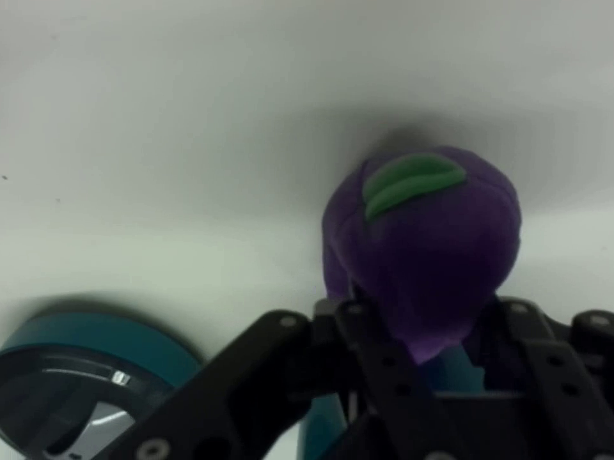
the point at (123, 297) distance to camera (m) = 0.225
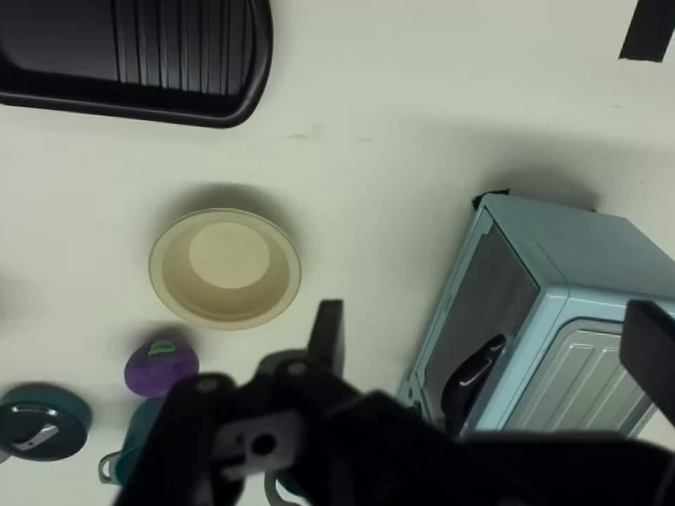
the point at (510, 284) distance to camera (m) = 0.453
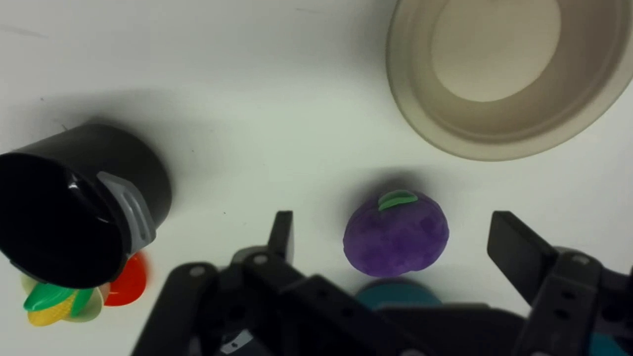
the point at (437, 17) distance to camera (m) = 0.249
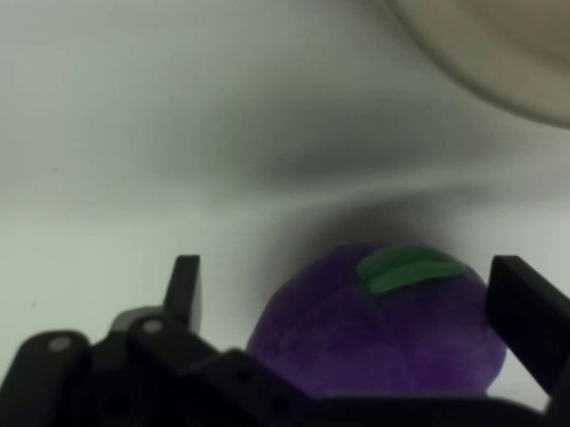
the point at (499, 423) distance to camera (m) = 0.093
